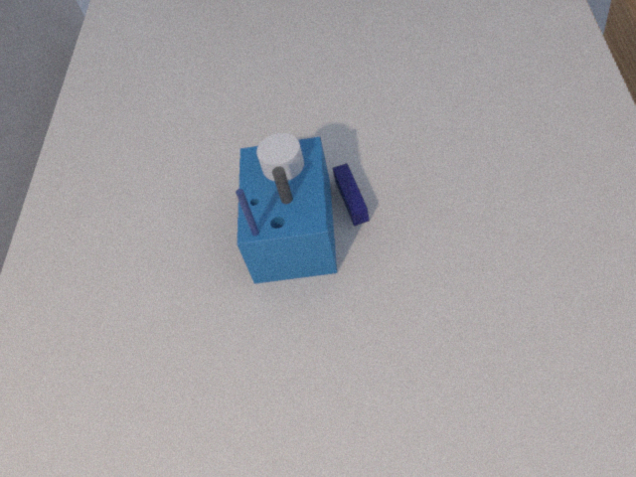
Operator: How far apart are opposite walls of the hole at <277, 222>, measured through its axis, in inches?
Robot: 0.5 in
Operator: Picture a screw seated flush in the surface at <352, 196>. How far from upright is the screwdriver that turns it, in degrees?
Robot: 1 deg
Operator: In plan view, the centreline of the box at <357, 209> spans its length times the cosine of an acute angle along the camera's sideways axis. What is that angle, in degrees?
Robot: 74 deg
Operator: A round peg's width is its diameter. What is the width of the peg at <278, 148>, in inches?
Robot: 1.5 in
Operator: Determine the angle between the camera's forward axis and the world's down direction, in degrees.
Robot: 38 deg
